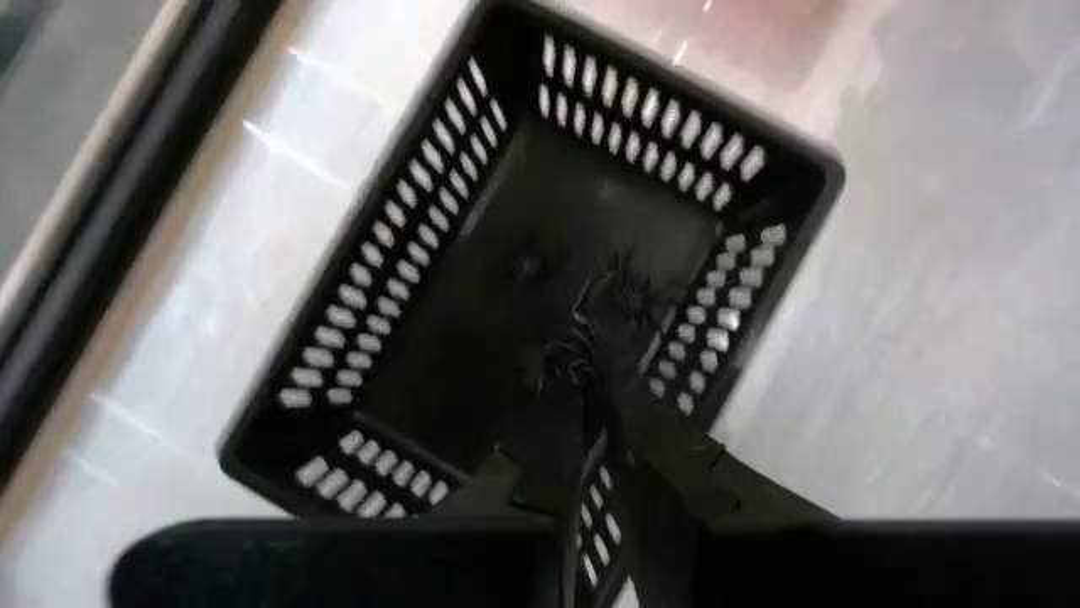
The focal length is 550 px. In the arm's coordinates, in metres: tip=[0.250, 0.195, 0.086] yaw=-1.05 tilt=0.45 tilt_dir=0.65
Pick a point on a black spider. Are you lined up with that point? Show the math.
Black spider: at (583, 330)
Where the gripper would land: (589, 386)
Gap right in the image ≈ -0.002 m
Gap up in the image ≈ 0.020 m
Image right, in the arm's axes = (cos(yaw), sin(yaw)) = (cos(-1.05), sin(-1.05)) = (0.498, -0.867)
Image up, in the arm's axes = (-sin(yaw), cos(yaw)) = (0.867, 0.498)
Move = gap right · image right + gap up · image up = -0.002 · (0.498, -0.867) + 0.020 · (0.867, 0.498) = (0.016, 0.012) m
Target = tip + move = (0.250, 0.195) + (0.016, 0.012) = (0.266, 0.207) m
Distance to move = √(0.016² + 0.012²) = 0.02000 m
Lined up (within 0.02 m)? 0.02000 ≥ 0.02, so no
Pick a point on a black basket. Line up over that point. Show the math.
Black basket: at (340, 362)
Where the gripper would land: (589, 386)
Gap right in the image ≈ -0.080 m
Gap up in the image ≈ 0.009 m
Image right, in the arm's axes = (cos(yaw), sin(yaw)) = (cos(-1.05), sin(-1.05)) = (0.498, -0.867)
Image up, in the arm's axes = (-sin(yaw), cos(yaw)) = (0.867, 0.498)
Move = gap right · image right + gap up · image up = -0.080 · (0.498, -0.867) + 0.009 · (0.867, 0.498) = (-0.032, 0.074) m
Target = tip + move = (0.250, 0.195) + (-0.032, 0.074) = (0.218, 0.269) m
Distance to move = √((-0.032)² + 0.074²) = 0.081 m
Lined up to begin with (within 0.02 m)? 0.081 ≥ 0.02, so no
